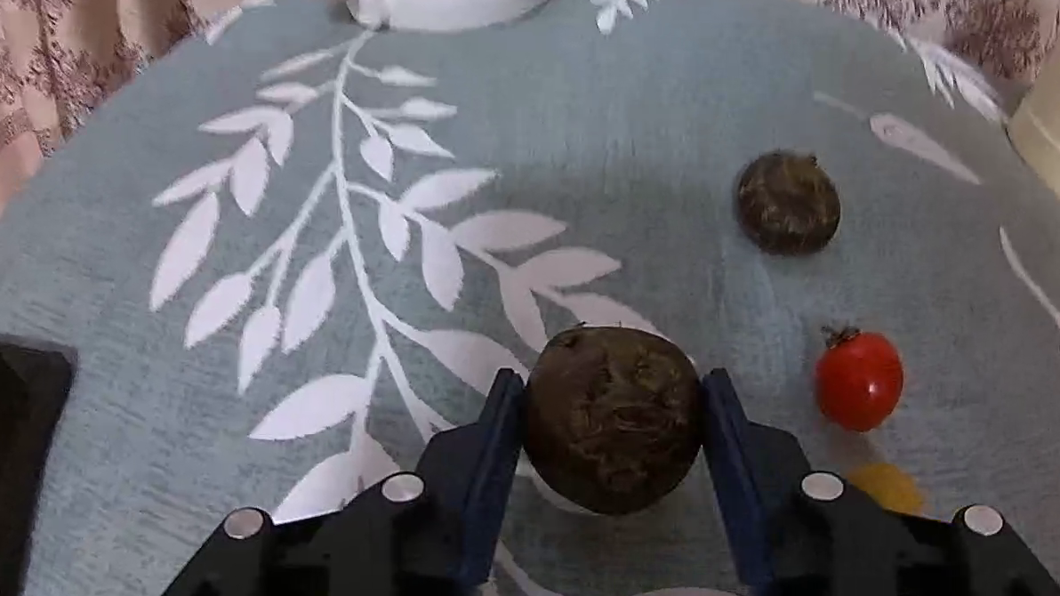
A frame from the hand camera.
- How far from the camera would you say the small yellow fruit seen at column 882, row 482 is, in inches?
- Maybe 5 in.
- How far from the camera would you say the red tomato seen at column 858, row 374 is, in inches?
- Maybe 6 in.
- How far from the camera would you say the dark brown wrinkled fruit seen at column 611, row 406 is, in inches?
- Maybe 4 in.
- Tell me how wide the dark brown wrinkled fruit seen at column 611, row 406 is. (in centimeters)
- Just about 4 cm.
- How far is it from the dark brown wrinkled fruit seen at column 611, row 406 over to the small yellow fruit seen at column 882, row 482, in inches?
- It's about 3 in.
